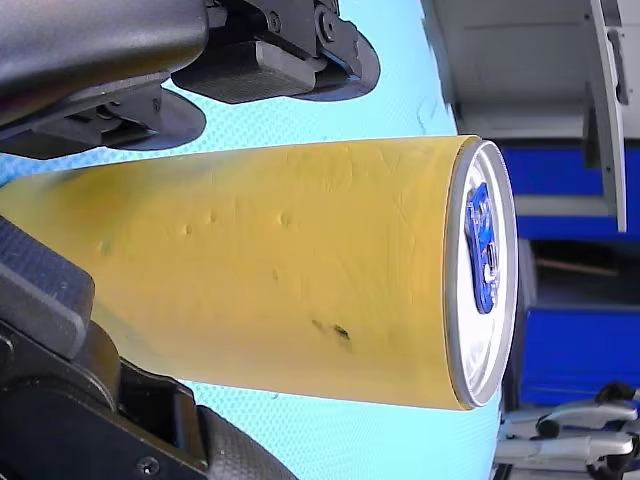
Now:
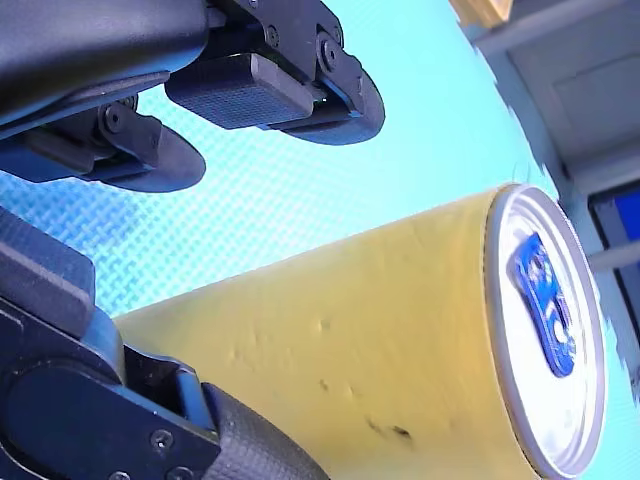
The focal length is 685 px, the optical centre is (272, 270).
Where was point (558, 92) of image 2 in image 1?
[470, 37]
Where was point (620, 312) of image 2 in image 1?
hidden
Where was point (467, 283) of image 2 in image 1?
[430, 215]
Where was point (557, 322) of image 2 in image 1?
[486, 264]
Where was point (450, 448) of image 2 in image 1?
[383, 354]
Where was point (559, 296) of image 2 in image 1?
[491, 242]
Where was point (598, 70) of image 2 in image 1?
[517, 27]
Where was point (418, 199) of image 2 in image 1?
[331, 112]
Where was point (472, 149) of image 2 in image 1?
[388, 76]
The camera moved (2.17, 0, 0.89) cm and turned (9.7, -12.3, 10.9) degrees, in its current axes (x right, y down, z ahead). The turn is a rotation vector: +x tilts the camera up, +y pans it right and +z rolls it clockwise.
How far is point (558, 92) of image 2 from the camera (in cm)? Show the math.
In image 1: (470, 37)
Lens distortion: too large to triangulate
Depth ≈ 216.3 cm
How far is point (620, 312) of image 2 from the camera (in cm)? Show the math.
In image 1: hidden, so can't triangulate
Depth ≈ 246.1 cm
